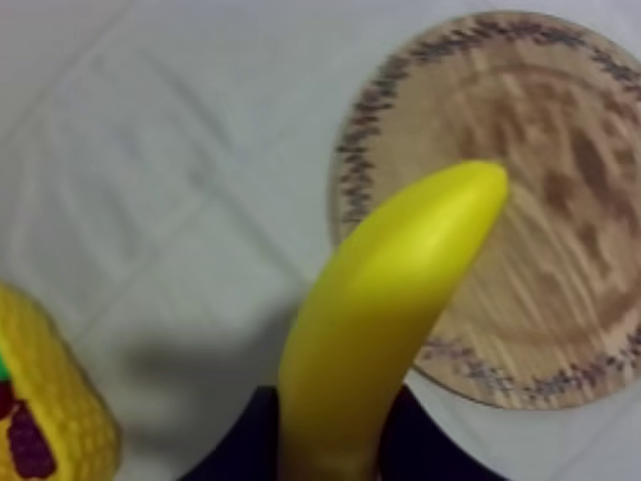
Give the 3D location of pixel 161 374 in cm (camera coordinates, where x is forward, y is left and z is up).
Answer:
(40.4, 13.8, -11.6)

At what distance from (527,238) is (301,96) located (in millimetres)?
215

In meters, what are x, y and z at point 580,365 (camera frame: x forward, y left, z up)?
(0.340, -0.203, -0.097)

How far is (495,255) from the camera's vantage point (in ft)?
1.185

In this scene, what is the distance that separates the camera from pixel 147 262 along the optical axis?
0.413m

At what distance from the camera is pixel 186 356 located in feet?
1.317

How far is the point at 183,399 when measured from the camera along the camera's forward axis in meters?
0.399

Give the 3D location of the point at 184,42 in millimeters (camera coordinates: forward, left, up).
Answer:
(422, 126, 184)

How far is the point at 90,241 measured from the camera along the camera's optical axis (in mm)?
425

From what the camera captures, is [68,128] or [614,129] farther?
[68,128]

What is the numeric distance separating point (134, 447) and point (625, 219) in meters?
0.469

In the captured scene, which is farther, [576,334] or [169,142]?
[169,142]

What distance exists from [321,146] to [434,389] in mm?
210

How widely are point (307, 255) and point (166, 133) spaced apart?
6.59 inches

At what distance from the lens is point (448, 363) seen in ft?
1.160

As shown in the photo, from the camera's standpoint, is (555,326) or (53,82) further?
(53,82)

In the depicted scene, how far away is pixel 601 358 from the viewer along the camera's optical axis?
0.337 m

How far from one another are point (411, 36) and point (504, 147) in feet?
0.400

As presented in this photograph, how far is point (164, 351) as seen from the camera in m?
0.405

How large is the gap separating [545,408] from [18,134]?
563 mm

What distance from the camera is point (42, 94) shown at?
44.2 centimetres
